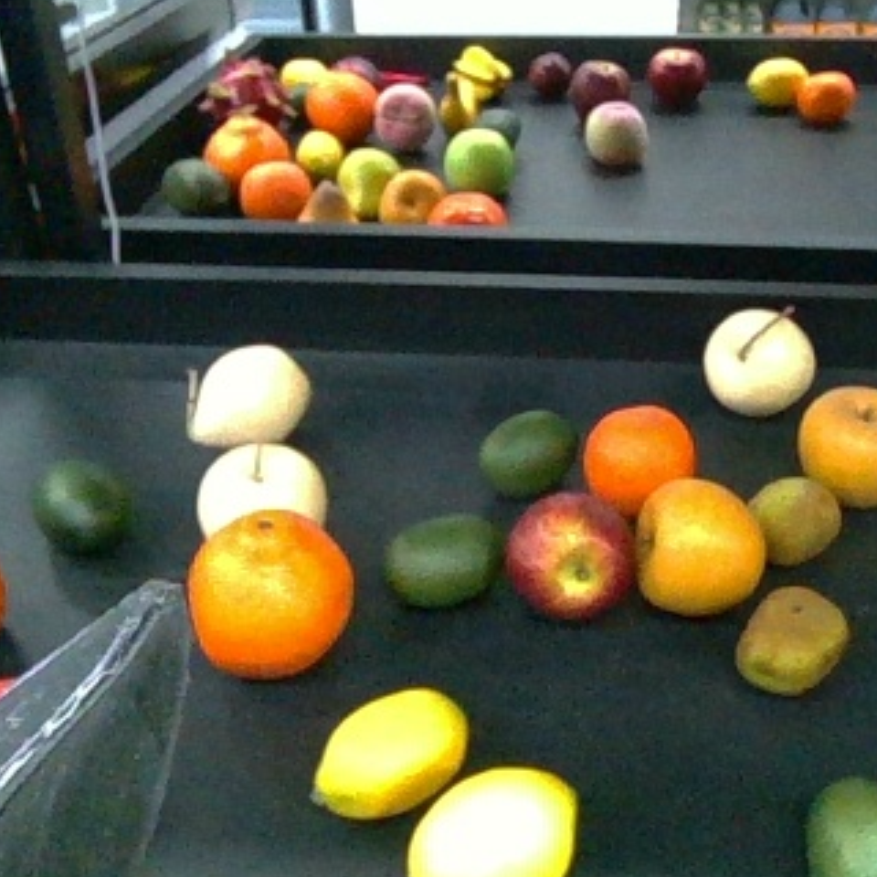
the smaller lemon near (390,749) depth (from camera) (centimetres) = 56
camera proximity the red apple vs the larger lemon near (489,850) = larger lemon
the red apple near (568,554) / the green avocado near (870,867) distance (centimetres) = 26
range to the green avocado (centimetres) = 50
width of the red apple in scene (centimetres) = 8
